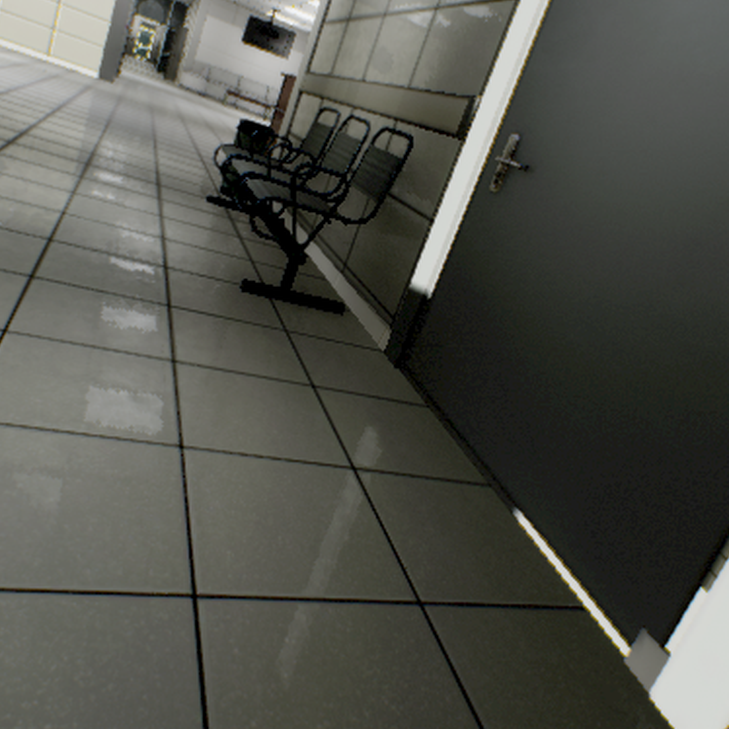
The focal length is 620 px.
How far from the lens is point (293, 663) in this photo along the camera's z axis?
1.19 meters

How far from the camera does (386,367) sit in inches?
108

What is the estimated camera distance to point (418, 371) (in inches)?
102

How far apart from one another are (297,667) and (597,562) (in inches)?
33.1

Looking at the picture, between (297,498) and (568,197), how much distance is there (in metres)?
1.23

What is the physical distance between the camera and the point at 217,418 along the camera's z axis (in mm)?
1852

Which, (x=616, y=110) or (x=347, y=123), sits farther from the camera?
(x=347, y=123)

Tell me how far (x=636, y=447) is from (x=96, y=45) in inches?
539

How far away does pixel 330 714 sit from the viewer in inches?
44.3

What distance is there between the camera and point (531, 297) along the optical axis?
2024 millimetres

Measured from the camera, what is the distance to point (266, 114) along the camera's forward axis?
842 inches

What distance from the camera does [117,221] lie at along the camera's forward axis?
3330 millimetres

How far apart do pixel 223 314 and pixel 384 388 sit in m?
0.75

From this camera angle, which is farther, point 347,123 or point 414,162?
point 347,123

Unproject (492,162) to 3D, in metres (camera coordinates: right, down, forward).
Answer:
(0.50, -0.80, 2.36)

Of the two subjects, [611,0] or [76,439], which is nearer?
[76,439]

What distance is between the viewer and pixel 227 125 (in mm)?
12396

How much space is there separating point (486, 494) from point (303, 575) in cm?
81

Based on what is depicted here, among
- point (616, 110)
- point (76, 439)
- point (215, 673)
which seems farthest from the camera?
point (616, 110)

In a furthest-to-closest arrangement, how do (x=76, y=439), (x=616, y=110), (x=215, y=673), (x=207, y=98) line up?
(x=207, y=98) > (x=616, y=110) > (x=76, y=439) > (x=215, y=673)

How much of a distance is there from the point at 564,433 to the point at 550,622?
50 cm

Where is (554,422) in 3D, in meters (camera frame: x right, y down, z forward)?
(0.55, 0.15, 1.85)

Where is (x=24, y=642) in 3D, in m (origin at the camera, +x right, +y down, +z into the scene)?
(-0.53, 0.43, 1.04)
